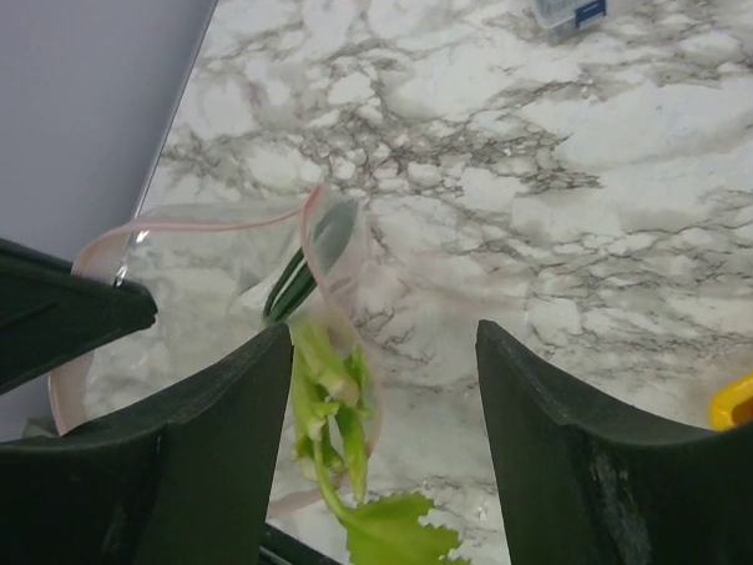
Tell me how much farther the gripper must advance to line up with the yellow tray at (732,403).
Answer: 4.4 cm
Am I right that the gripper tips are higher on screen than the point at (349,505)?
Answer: yes
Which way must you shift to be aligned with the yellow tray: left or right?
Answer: right
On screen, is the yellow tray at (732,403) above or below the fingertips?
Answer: below
